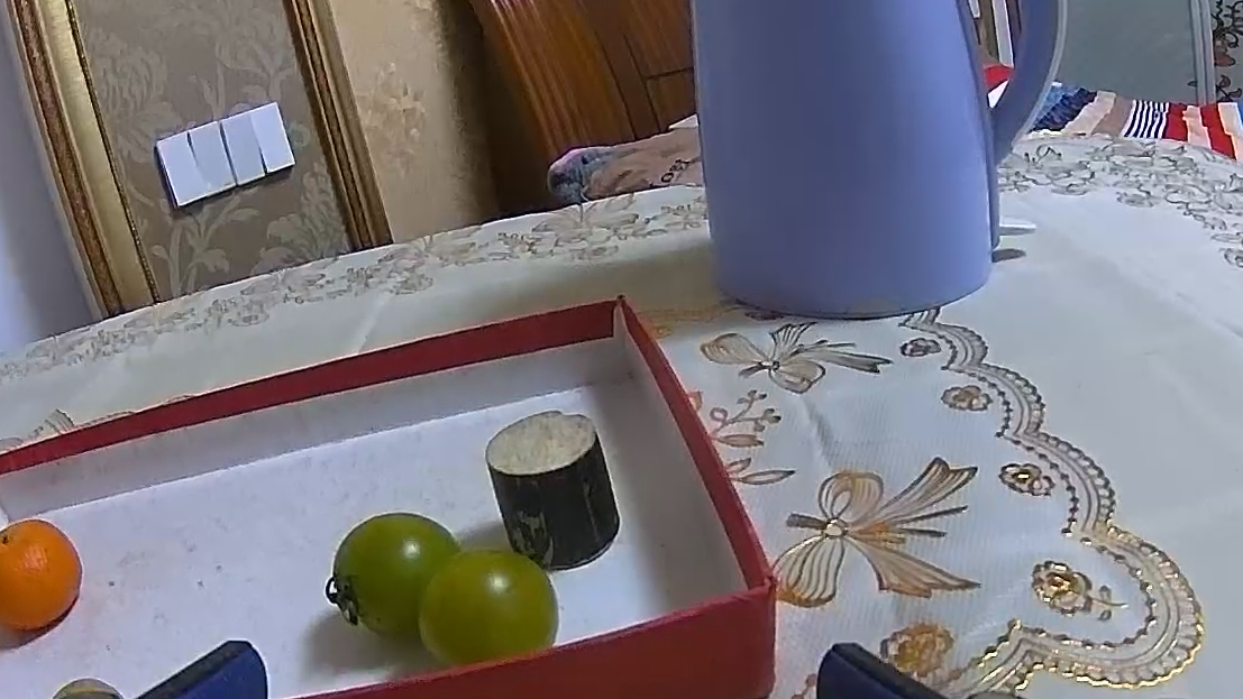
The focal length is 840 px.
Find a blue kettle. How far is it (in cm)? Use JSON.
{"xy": [855, 141], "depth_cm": 33.2}
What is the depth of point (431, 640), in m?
0.20
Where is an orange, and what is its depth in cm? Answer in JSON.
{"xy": [25, 572], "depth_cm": 25.6}
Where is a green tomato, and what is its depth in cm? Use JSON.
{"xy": [486, 607], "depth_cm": 19.3}
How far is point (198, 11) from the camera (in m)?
0.89
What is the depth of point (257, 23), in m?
0.95
